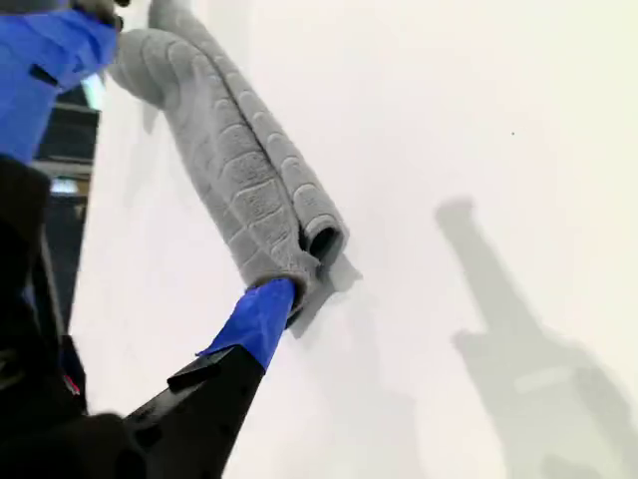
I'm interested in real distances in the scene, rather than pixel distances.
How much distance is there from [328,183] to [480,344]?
12.8 centimetres

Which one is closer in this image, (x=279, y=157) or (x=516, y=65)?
(x=516, y=65)

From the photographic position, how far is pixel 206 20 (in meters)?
0.404

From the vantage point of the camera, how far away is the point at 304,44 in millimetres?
286

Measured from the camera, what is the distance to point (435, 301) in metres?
0.209

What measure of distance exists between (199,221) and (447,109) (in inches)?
11.19

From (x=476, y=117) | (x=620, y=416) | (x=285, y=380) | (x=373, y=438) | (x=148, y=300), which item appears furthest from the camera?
(x=148, y=300)

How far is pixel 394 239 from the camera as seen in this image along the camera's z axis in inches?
9.01

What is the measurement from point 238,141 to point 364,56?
0.114 m

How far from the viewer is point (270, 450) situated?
1.107ft

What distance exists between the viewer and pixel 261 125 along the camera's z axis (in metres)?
0.313

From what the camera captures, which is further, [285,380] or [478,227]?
[285,380]

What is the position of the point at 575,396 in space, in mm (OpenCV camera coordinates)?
(90, 56, 161)

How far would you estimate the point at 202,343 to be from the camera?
0.431 m

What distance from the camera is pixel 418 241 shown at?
0.710 ft

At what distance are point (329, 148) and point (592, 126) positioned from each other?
14.5cm

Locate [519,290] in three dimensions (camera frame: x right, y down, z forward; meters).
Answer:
(0.076, 0.020, 0.176)

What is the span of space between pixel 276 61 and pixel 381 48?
0.105 m

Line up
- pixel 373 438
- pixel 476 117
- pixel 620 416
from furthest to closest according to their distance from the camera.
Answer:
pixel 373 438 > pixel 476 117 > pixel 620 416

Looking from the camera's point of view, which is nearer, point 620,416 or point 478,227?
point 620,416

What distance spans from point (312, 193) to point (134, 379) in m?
0.484

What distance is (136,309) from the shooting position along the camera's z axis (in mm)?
601

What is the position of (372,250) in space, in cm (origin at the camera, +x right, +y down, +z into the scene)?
(2.6, 0.6, 24.2)
